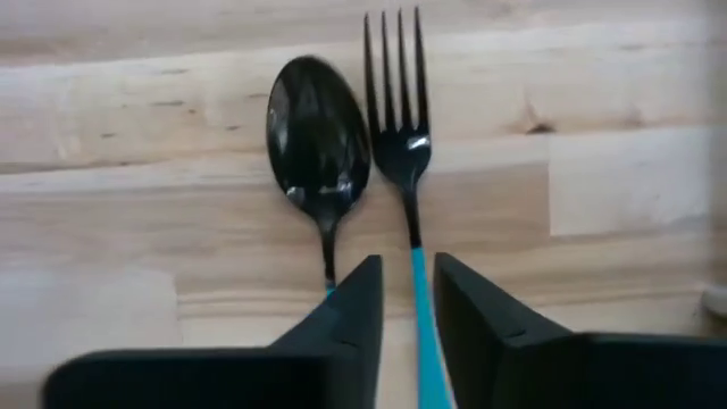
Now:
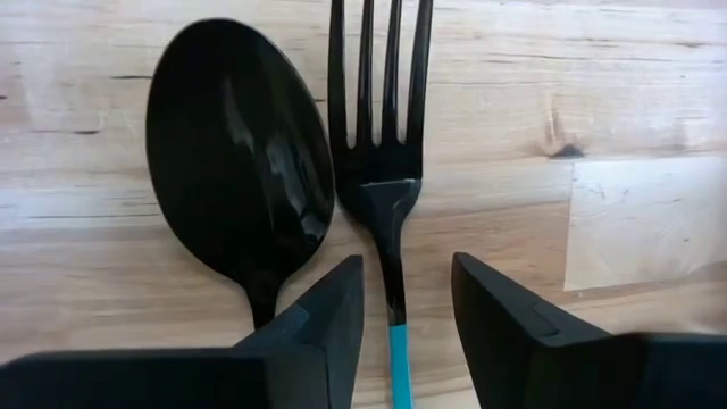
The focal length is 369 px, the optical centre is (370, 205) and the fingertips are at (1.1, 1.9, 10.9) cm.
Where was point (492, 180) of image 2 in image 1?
[484, 150]
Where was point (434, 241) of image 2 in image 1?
[442, 194]
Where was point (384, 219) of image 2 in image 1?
[405, 178]
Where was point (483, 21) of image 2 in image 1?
[470, 45]
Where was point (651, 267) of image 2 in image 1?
[627, 219]
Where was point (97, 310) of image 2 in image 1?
[233, 235]
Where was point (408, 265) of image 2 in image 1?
[423, 212]
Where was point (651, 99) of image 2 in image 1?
[604, 89]
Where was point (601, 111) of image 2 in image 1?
[565, 100]
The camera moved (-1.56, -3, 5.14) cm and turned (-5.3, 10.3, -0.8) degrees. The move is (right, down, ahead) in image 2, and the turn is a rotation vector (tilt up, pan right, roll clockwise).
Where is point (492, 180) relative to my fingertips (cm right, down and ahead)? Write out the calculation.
In image 1: (484, 150)
Lens distortion: small
With the camera's turn undone = (484, 150) rotated by (5.3, -10.3, 0.8) degrees = (417, 118)
Disparity in x = 417 − 492 = -75 px
Pixels from centre = 417 − 370 = 47 px
Depth = (focal length × move right − pixels from centre × move ahead) ÷ disparity = (369 × (-1.56) − 47 × 5.14) ÷ (-75) = (-575.64 − 241.58) ÷ (-75) = -817.22 ÷ (-75) = 10.9 cm
Right of the camera = (x − centre x) × depth ÷ focal length = (492 − 370) × 10.9 ÷ 369 = 3.6 cm
Down from the camera = (y − centre y) × depth ÷ focal length = (180 − 205) × 10.9 ÷ 369 = -0.7 cm
From the fingertips = (right, down, depth) − fingertips = (3.6, -0.7, 10.9) − (1.1, 1.9, 10.9) = (2.5, -2.6, 0.0) cm
Would the fingertips close on that exact spot? no
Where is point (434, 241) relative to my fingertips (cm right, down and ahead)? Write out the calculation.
In image 1: (442, 194)
Lens distortion: small
With the camera's turn undone = (442, 194) rotated by (5.3, -10.3, 0.8) degrees = (375, 161)
Disparity in y = 161 − 241 = -80 px
Pixels from centre = 161 − 205 = -44 px
Depth = (focal length × move down − pixels from centre × move ahead) ÷ disparity = (369 × (-3) − (-44) × 5.14) ÷ (-80) = (-1107 − (-226.16)) ÷ (-80) = -880.84 ÷ (-80) = 11.0 cm
Right of the camera = (x − centre x) × depth ÷ focal length = (434 − 370) × 11.0 ÷ 369 = 1.9 cm
Down from the camera = (y − centre y) × depth ÷ focal length = (241 − 205) × 11.0 ÷ 369 = 1.1 cm
From the fingertips = (right, down, depth) − fingertips = (1.9, 1.1, 11.0) − (1.1, 1.9, 10.9) = (0.8, -0.8, 0.1) cm
Would the fingertips close on that exact spot? yes
